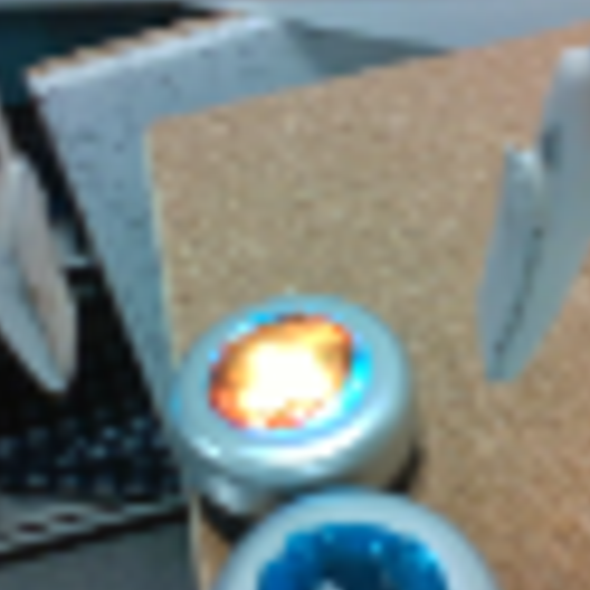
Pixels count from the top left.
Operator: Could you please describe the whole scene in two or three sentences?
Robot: Two silvery-white, rounded devices sit on a tan, speckled board, one with a bright orange and white glow and the other with a blue centre. Pale gripper fingers come in from the left and right edges. Behind and to the left are a grey speckled panel and some dark, patterned items, all rather blurry.
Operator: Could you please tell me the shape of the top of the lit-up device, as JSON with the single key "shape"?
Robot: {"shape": "round"}
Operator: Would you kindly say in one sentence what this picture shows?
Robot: It is a blurry close view of two round, silvery-white devices, one glowing orange and one with a blue centre, on a tan speckled board between pale gripper fingers.
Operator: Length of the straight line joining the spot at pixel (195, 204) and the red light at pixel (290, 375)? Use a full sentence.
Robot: distance from the spot at pixel (195, 204) to the red light at pixel (290, 375) is roughly 15.1 cm
